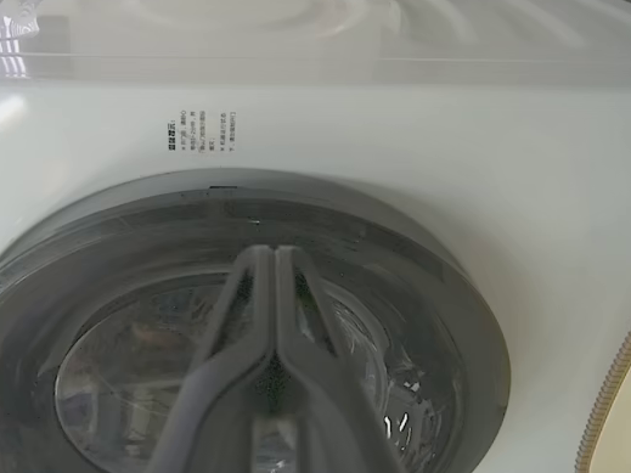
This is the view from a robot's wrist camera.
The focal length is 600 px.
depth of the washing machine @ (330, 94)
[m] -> 0.368 meters
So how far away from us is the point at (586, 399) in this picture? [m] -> 0.575 meters
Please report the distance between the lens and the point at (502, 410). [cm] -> 50.5 centimeters
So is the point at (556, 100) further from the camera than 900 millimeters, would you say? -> No
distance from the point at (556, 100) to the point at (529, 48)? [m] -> 0.076 meters
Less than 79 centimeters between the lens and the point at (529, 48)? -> Yes
